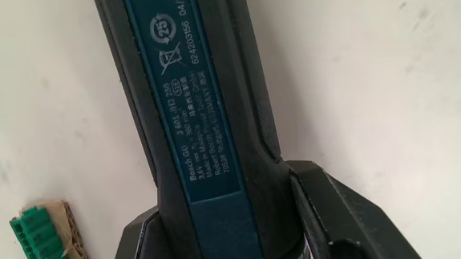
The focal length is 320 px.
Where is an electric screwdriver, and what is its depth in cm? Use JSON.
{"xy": [183, 43], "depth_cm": 6.6}
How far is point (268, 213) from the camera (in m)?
0.077
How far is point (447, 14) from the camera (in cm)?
8.3
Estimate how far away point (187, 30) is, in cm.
6.6
